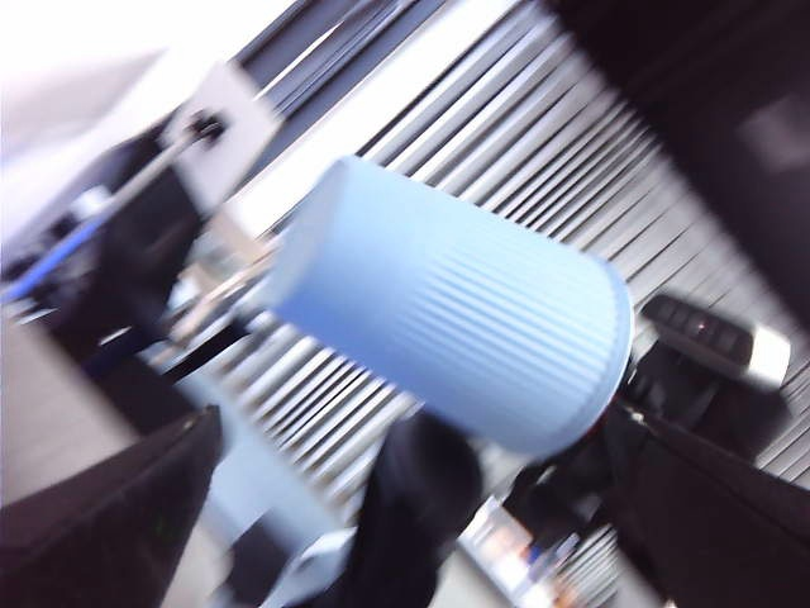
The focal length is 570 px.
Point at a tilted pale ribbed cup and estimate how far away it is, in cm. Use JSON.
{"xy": [443, 305], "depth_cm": 18.3}
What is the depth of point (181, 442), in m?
0.111
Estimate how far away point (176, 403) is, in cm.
156.1
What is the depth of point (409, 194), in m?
0.194
